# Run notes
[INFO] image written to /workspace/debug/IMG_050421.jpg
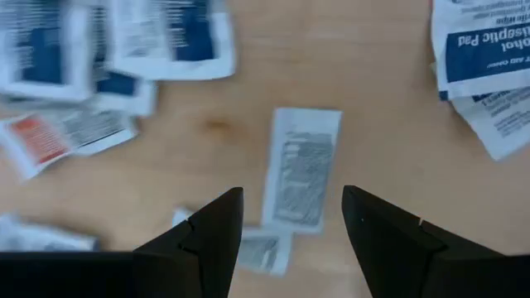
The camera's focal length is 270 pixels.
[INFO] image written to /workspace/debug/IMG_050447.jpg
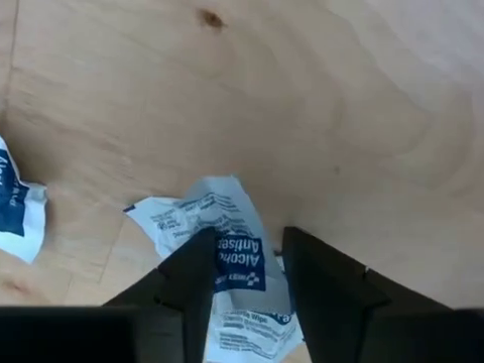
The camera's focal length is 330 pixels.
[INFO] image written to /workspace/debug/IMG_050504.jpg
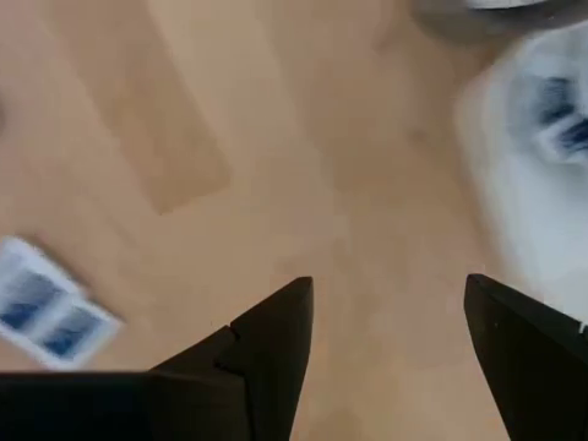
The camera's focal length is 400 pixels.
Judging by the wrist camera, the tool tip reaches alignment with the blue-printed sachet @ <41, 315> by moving down.
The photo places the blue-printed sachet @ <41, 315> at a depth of 8.7 inches.
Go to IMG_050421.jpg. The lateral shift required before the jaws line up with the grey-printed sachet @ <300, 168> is 0.2 inches to the right.
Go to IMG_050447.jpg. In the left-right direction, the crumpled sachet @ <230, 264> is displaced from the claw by 0.2 inches to the left.
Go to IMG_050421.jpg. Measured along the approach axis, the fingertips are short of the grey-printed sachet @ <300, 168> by 0.7 inches.
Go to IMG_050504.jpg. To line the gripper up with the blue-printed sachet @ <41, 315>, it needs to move 7.2 inches to the left.
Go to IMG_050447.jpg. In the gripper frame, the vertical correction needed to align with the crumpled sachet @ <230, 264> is 0.2 inches down.
